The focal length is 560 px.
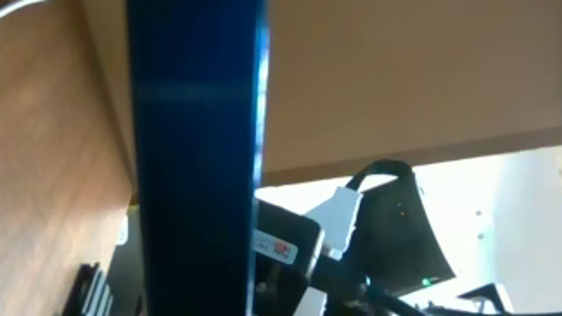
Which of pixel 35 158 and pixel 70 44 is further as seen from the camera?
pixel 70 44

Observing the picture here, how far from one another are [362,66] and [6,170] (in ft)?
1.977

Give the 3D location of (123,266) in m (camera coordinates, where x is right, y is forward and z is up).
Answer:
(-0.246, 0.857, -0.170)

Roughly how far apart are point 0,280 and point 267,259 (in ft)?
1.301

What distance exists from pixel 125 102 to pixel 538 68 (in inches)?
26.94

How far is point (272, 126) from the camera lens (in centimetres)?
98.9

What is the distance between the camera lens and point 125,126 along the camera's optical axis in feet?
3.288

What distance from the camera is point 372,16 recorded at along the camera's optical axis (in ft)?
3.003

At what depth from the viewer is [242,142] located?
0.051 meters

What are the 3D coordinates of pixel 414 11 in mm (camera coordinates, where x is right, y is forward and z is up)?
(206, 914, 233)

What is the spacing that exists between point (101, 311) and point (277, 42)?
0.503 metres

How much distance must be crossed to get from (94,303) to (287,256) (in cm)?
54.0

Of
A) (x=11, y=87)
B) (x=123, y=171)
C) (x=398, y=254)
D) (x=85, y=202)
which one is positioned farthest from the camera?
(x=123, y=171)

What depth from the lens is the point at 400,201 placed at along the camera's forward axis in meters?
0.299

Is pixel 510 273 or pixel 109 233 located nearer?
pixel 109 233

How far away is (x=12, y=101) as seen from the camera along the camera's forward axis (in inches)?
22.69

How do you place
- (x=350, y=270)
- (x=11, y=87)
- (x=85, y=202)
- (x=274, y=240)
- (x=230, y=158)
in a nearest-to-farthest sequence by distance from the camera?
(x=230, y=158) → (x=274, y=240) → (x=350, y=270) → (x=11, y=87) → (x=85, y=202)

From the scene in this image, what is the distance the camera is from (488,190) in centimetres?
261.6

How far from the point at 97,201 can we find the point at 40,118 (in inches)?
7.51

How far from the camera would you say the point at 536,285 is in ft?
8.832

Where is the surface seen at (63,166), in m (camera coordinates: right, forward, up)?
(-0.278, 0.688, -0.012)

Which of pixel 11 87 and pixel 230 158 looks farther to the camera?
pixel 11 87

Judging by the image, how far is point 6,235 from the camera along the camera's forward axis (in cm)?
51.8
